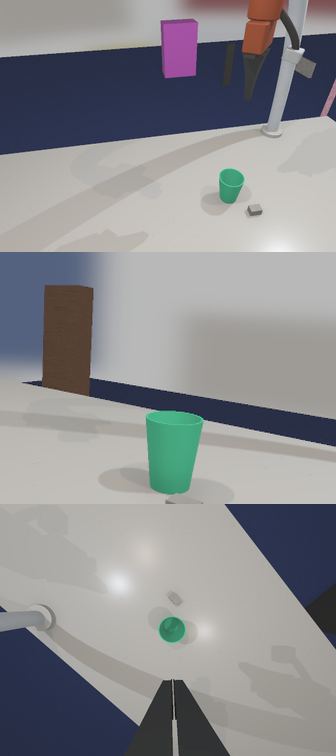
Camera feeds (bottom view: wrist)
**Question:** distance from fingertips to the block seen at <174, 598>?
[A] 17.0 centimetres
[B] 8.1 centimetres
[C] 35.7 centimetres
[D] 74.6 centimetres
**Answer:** [C]

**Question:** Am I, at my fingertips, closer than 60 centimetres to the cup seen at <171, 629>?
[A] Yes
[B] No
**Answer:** [A]

